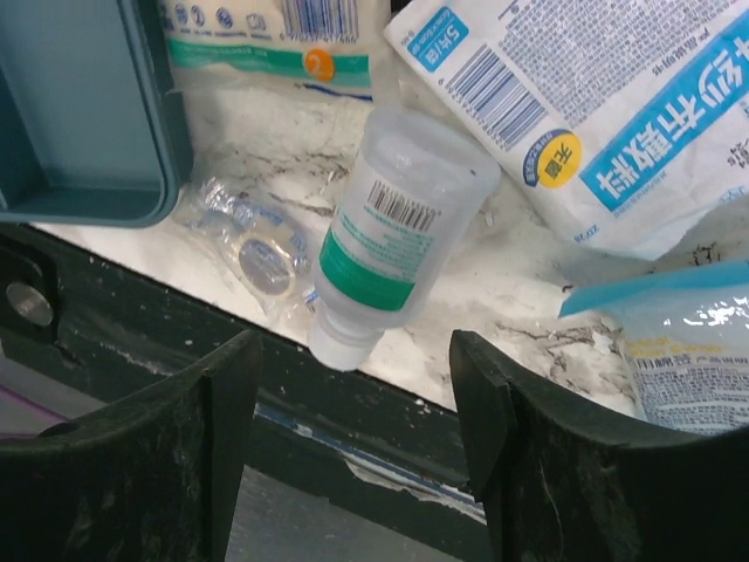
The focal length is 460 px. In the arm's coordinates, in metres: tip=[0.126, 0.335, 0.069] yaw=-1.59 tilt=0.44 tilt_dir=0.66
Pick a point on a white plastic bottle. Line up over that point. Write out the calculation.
White plastic bottle: at (423, 180)
Going straight down, the gripper lands at: (367, 317)
Offset right in the image ≈ 0.016 m
Offset up in the image ≈ 0.051 m
Image right, in the arm's axes = (cos(yaw), sin(yaw)) = (cos(-1.59), sin(-1.59)) = (-0.019, -1.000)
Image up, in the arm's axes = (-sin(yaw), cos(yaw)) = (1.000, -0.019)
Move = offset right × image right + offset up × image up = 0.016 × (-0.019, -1.000) + 0.051 × (1.000, -0.019) = (0.051, -0.017) m
Goal = tip + move = (0.126, 0.335) + (0.051, -0.017) = (0.177, 0.318) m
Distance to move = √(0.051² + (-0.017)²) = 0.054 m
Lined up to begin with (within 0.02 m)? 0.054 ≥ 0.02, so no
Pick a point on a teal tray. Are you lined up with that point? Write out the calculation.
Teal tray: at (97, 151)
Going straight down, the gripper lands at: (367, 317)
Offset right in the image ≈ -0.130 m
Offset up in the image ≈ 0.040 m
Image right, in the arm's axes = (cos(yaw), sin(yaw)) = (cos(-1.59), sin(-1.59)) = (-0.019, -1.000)
Image up, in the arm's axes = (-sin(yaw), cos(yaw)) = (1.000, -0.019)
Move = offset right × image right + offset up × image up = -0.130 × (-0.019, -1.000) + 0.040 × (1.000, -0.019) = (0.042, 0.129) m
Goal = tip + move = (0.126, 0.335) + (0.042, 0.129) = (0.168, 0.464) m
Distance to move = √(0.042² + 0.129²) = 0.136 m
Lined up (within 0.02 m)? 0.136 ≥ 0.02, so no
